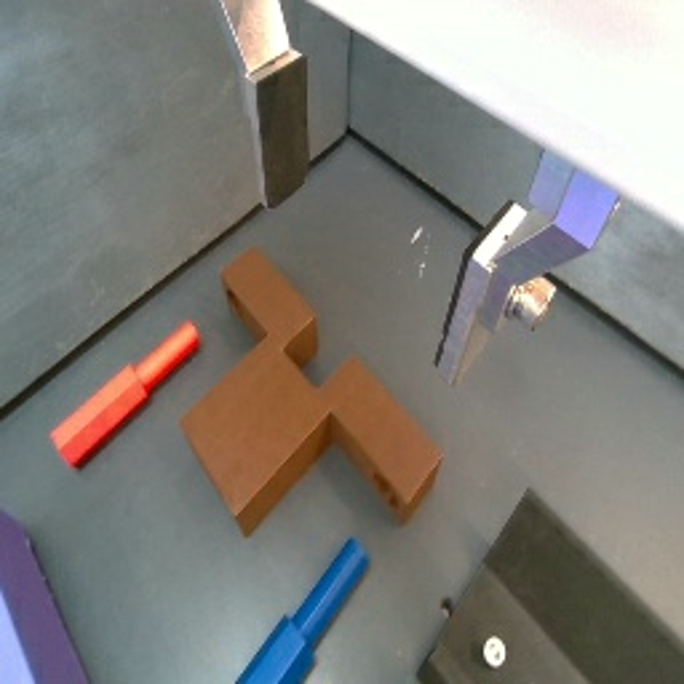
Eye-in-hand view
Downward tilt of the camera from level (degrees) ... 53°
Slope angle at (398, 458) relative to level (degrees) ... 1°
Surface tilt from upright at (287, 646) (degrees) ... 88°
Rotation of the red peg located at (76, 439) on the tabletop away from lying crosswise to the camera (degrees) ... 47°
